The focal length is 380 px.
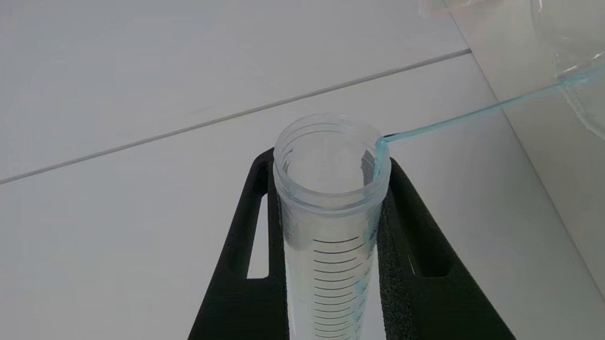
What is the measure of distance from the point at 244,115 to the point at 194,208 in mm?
113

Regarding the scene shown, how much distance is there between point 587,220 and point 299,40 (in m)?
0.330

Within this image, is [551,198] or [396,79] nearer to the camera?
[551,198]

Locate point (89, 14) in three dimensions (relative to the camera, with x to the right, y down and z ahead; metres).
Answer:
(-0.290, -0.212, 0.505)

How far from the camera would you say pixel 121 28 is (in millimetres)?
485

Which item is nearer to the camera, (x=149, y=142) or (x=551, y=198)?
(x=551, y=198)

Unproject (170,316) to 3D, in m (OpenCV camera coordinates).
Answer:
(-0.123, 0.136, 0.342)

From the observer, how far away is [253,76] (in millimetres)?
426

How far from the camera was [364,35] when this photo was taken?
0.427 m

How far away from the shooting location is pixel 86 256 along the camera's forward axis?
0.377 metres

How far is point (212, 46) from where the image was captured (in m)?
0.450

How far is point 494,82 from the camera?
1.210 ft

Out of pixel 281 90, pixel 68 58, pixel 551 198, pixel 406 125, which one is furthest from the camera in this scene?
pixel 68 58

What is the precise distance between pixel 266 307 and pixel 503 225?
1.015 ft

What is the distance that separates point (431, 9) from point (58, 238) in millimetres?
420

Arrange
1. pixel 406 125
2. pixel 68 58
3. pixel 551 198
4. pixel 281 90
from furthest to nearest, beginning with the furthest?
1. pixel 68 58
2. pixel 281 90
3. pixel 406 125
4. pixel 551 198

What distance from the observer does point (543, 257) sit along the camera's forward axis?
12.12 inches

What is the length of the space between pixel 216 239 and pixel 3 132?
315 mm

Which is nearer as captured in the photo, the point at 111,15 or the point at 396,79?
the point at 396,79

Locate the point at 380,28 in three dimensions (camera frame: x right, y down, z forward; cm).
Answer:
(8.8, -16.1, 42.9)

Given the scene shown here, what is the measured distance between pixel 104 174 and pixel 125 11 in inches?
9.28

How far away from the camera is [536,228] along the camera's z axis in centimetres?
31.8

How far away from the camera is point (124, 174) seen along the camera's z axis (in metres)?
0.403
